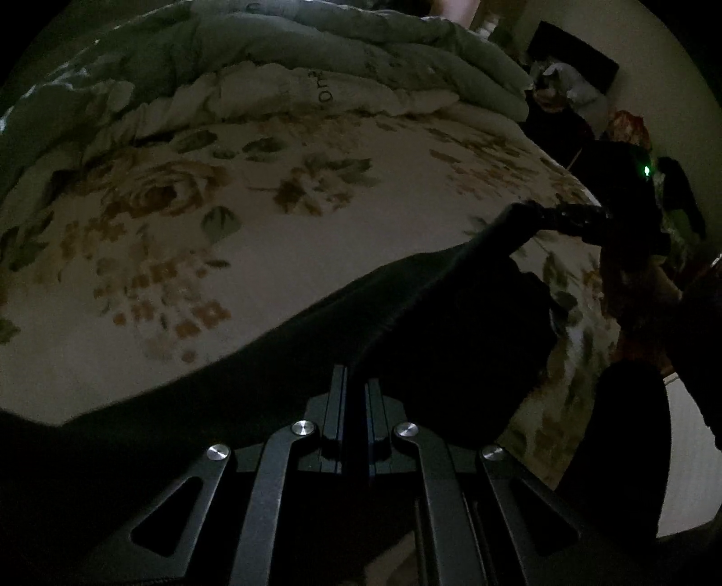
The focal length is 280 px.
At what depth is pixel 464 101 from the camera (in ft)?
1.820

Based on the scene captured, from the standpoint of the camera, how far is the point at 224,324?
200 mm

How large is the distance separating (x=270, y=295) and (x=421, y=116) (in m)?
0.588

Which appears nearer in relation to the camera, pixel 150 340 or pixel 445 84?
pixel 150 340

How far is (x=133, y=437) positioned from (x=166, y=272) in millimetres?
149

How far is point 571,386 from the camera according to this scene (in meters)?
0.226

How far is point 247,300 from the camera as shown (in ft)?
0.708

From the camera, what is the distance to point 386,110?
1.581 feet

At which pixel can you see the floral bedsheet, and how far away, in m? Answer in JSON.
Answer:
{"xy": [253, 252], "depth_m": 0.242}

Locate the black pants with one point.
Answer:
(432, 315)

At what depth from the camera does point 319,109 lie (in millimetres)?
423

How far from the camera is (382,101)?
467mm

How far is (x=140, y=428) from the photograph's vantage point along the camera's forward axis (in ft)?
0.428

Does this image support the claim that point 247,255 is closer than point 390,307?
No

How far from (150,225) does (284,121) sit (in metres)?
0.294

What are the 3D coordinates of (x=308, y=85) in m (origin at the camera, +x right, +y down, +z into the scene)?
(-0.084, -0.393, 0.379)

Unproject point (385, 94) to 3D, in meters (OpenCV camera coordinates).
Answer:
(0.063, -0.444, 0.463)

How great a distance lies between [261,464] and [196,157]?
0.397 meters

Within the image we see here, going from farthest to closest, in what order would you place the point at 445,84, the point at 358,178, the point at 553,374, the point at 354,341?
the point at 445,84 > the point at 358,178 > the point at 553,374 > the point at 354,341
